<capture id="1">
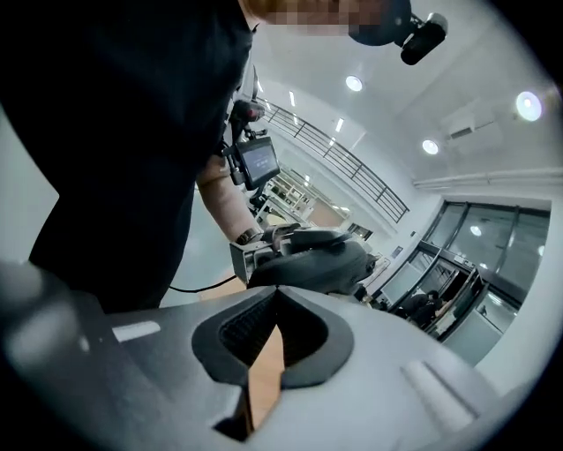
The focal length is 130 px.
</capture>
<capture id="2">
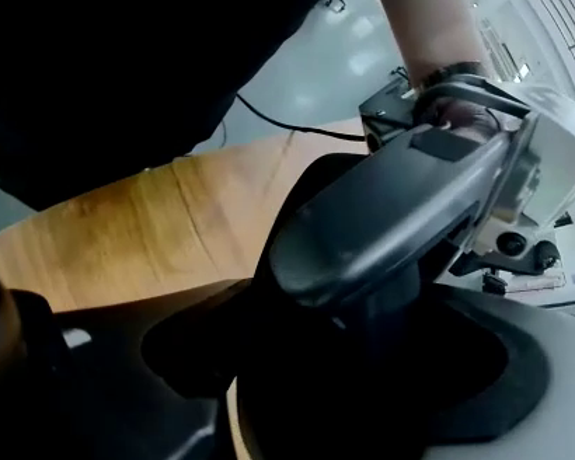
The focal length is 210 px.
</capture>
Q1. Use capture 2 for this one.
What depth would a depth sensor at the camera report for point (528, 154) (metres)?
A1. about 0.05 meters

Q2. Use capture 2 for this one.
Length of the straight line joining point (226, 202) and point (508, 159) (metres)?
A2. about 0.34 meters

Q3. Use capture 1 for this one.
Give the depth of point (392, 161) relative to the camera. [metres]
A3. about 3.28 meters

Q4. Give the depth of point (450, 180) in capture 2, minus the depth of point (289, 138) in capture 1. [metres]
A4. -3.62 meters

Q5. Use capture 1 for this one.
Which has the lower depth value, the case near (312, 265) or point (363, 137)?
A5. the case near (312, 265)

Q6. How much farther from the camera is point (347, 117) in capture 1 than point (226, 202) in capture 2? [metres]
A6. 2.84 meters

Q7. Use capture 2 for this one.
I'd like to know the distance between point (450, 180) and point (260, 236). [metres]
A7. about 0.31 meters

